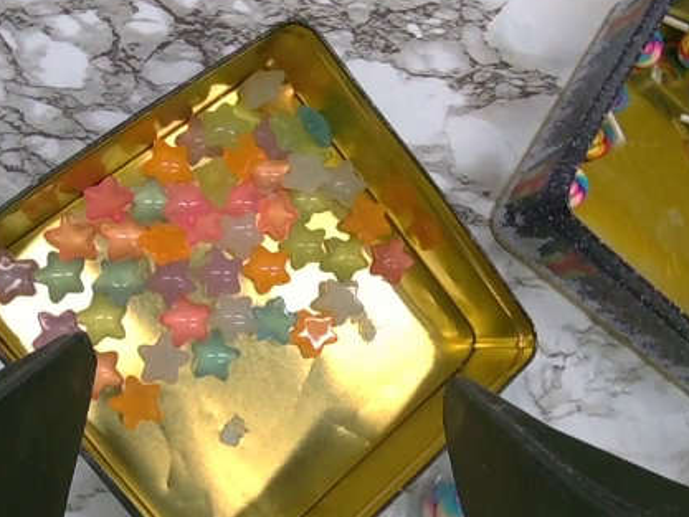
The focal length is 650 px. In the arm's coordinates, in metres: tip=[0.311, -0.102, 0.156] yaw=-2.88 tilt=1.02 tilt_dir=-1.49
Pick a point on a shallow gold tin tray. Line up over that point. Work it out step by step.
Shallow gold tin tray: at (248, 516)
Spot straight below the gripper: (187, 394)
Error right in the image ≈ 0.028 m
Error up in the image ≈ -0.053 m
Image right, in the arm's axes = (cos(yaw), sin(yaw)) = (cos(-2.88), sin(-2.88)) = (-0.966, -0.259)
Image up, in the arm's axes = (-sin(yaw), cos(yaw)) = (0.259, -0.966)
Move = error right · image right + error up · image up = 0.028 · (-0.966, -0.259) + (-0.053) · (0.259, -0.966) = (-0.041, 0.044) m
Goal = tip + move = (0.311, -0.102) + (-0.041, 0.044) = (0.270, -0.058) m
Distance to move = √((-0.041)² + 0.044²) = 0.060 m
Lined up before the move (within 0.02 m)? 0.060 ≥ 0.02, so no
